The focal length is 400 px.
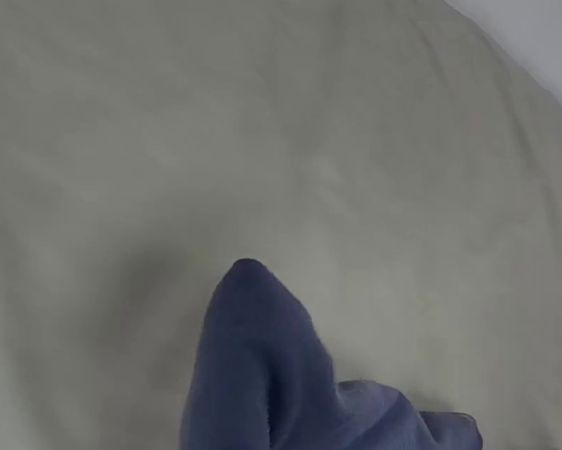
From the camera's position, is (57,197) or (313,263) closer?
(57,197)

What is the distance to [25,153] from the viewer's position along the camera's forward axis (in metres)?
0.194

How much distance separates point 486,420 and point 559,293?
20.4cm

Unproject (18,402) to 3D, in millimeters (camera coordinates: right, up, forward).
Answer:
(-112, -73, 135)

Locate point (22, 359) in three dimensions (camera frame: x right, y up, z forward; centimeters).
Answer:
(-11.3, -5.6, 14.5)

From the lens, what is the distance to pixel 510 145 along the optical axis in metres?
0.474

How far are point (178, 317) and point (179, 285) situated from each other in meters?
0.017

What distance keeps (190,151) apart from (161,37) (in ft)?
0.395

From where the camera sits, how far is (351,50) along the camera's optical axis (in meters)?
0.401

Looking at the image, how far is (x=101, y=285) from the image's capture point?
0.177m

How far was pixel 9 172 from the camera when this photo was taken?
0.185 m

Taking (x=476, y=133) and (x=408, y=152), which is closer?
(x=408, y=152)

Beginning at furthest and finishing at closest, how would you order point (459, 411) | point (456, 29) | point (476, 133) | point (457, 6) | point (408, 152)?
point (457, 6) > point (456, 29) > point (476, 133) > point (408, 152) > point (459, 411)

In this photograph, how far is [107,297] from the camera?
17.6 centimetres

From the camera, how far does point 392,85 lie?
1.302 feet

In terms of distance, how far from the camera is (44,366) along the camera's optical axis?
0.484 ft

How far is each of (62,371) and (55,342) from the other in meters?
0.014

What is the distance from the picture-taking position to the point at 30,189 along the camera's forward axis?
186 millimetres

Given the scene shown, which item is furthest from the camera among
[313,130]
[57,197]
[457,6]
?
[457,6]

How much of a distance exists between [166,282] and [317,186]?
123 mm

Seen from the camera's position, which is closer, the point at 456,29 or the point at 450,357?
the point at 450,357

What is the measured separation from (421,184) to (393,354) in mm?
155

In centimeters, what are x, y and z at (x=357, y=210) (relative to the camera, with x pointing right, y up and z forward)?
(5.2, 1.1, 27.3)
